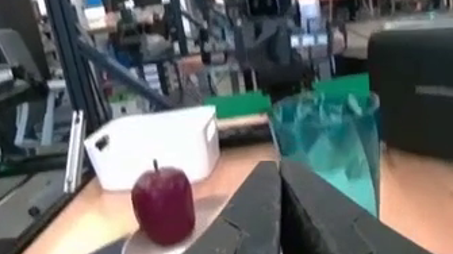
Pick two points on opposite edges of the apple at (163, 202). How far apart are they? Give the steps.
Real span ≈ 6.5 cm
Endpoints: (133, 207), (192, 199)
Apparent span = sqrt((192 - 133)^2 + (207 - 199)^2) = 60 px
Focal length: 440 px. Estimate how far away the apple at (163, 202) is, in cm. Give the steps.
Distance from the camera = focal length * real span / apparent span = 440 * 6.5 / 60 = 47.7 cm
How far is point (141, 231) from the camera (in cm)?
51.0
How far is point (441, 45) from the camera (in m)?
0.531
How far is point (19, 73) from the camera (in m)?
1.002
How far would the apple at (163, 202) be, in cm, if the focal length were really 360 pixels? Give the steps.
Distance from the camera = focal length * real span / apparent span = 360 * 6.5 / 60 = 39.0 cm
